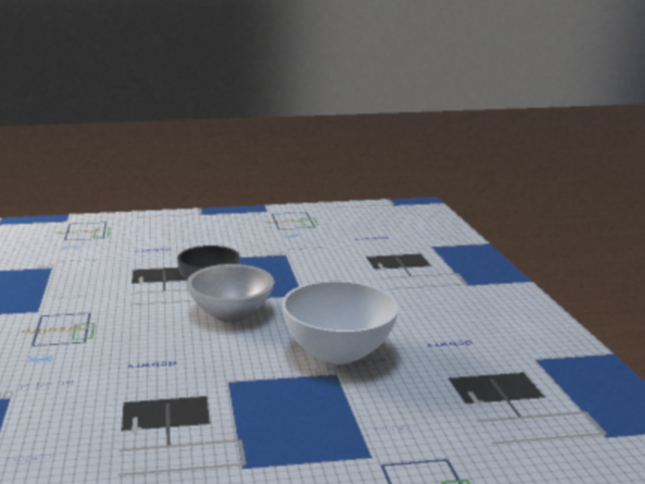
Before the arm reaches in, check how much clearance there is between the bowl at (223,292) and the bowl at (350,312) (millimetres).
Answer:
38
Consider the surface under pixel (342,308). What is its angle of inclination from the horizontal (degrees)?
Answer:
59
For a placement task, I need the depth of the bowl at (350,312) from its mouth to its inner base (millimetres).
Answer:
46
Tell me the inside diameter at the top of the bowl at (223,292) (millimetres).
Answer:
79
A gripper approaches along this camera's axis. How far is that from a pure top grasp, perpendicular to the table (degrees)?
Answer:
69
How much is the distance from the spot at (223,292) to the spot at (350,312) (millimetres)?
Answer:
146
